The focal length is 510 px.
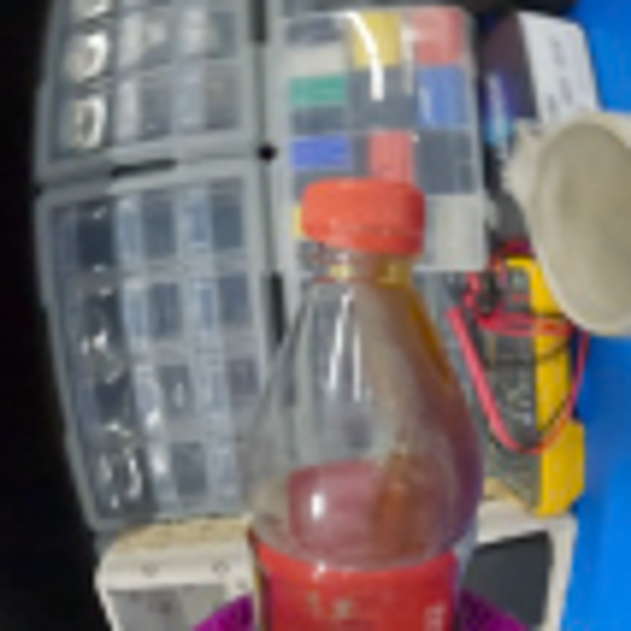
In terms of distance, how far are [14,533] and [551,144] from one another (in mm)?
438

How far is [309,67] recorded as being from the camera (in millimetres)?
326

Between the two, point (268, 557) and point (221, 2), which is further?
point (221, 2)

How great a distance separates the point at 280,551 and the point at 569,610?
36.3 centimetres

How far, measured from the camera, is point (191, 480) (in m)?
0.384

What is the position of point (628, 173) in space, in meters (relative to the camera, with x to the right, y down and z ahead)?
(0.107, -0.053, 0.152)

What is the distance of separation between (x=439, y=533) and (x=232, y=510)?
1.086 feet

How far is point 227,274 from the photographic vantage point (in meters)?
0.375

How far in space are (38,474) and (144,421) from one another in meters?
0.149

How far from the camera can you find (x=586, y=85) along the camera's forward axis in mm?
257

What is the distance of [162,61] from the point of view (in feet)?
1.169

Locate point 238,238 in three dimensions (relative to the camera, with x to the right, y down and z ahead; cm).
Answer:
(-5.6, -5.7, 37.3)

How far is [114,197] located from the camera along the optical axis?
35.9 centimetres

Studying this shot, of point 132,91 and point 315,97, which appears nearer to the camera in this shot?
point 315,97

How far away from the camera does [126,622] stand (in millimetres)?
302

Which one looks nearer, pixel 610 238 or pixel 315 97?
pixel 610 238

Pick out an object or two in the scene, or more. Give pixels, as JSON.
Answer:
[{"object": "clear plastic bottle", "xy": [356, 521]}, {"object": "clear plastic drawer organiser", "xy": [179, 138]}]

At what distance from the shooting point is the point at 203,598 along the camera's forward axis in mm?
376
